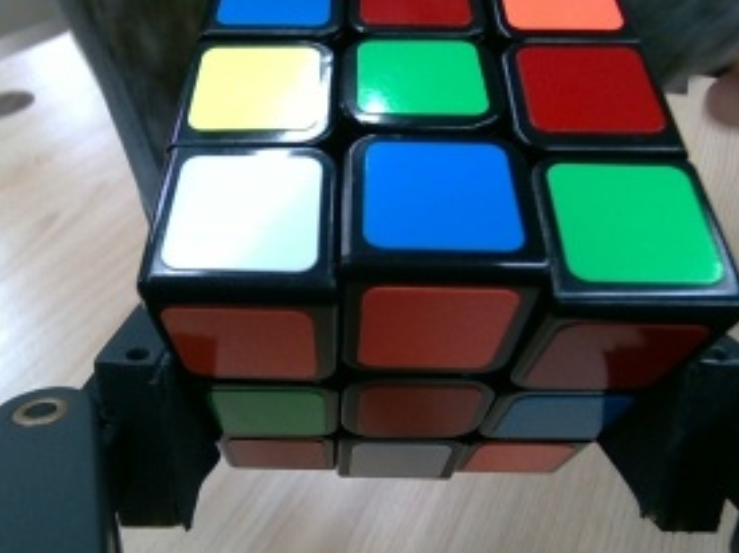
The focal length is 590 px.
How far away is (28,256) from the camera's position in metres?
0.287

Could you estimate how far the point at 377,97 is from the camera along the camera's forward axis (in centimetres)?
6.8

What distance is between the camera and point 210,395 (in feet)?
0.246

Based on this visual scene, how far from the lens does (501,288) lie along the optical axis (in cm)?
5.8

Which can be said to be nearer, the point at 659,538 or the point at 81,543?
the point at 81,543

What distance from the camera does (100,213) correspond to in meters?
0.315

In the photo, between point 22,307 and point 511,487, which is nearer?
point 511,487

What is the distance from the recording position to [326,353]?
0.065m

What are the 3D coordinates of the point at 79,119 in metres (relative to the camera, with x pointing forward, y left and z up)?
(0.403, 0.206, 0.112)

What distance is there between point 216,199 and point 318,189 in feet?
0.035

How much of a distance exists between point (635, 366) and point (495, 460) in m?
0.033

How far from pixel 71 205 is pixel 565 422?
316mm

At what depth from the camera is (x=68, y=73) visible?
0.469m

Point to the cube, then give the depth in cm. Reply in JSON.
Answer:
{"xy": [423, 221], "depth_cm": 5.9}

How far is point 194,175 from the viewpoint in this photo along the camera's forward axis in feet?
0.204

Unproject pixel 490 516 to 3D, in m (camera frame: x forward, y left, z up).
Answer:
(0.183, -0.038, -0.076)

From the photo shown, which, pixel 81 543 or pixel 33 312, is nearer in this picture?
pixel 81 543
